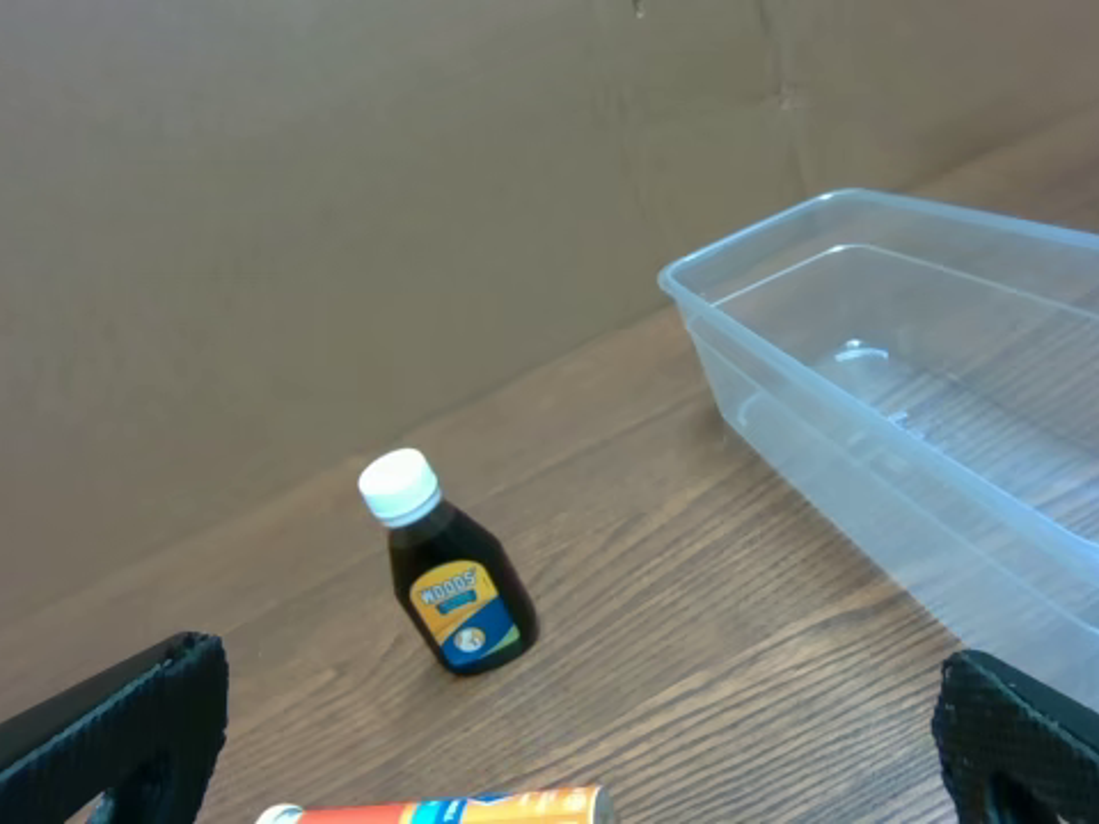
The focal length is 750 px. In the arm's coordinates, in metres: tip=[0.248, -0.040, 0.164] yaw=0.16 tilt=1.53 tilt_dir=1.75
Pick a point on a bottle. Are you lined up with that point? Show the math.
Bottle: at (463, 596)
Spot straight below the gripper: below the image
Offset right in the image ≈ -0.101 m
Offset up in the image ≈ 0.179 m
Image right, in the arm's axes = (cos(yaw), sin(yaw)) = (cos(0.16), sin(0.16)) = (0.987, 0.159)
Image up, in the arm's axes = (-sin(yaw), cos(yaw)) = (-0.159, 0.987)
Move = offset right × image right + offset up × image up = -0.101 × (0.987, 0.159) + 0.179 × (-0.159, 0.987) = (-0.128, 0.161) m
Goal = tip + move = (0.248, -0.040) + (-0.128, 0.161) = (0.120, 0.121) m
Distance to move = √((-0.128)² + 0.161²) = 0.206 m
Lined up (within 0.02 m)? 0.206 ≥ 0.02, so no
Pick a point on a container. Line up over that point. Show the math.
Container: at (1013, 385)
Spot straight below the gripper: below the image
Offset right in the image ≈ 0.173 m
Offset up in the image ≈ 0.266 m
Image right, in the arm's axes = (cos(yaw), sin(yaw)) = (cos(0.16), sin(0.16)) = (0.987, 0.159)
Image up, in the arm's axes = (-sin(yaw), cos(yaw)) = (-0.159, 0.987)
Move = offset right × image right + offset up × image up = 0.173 × (0.987, 0.159) + 0.266 × (-0.159, 0.987) = (0.128, 0.290) m
Goal = tip + move = (0.248, -0.040) + (0.128, 0.290) = (0.376, 0.250) m
Distance to move = √(0.128² + 0.290²) = 0.317 m
Lined up before moving (within 0.02 m)? 0.317 ≥ 0.02, so no
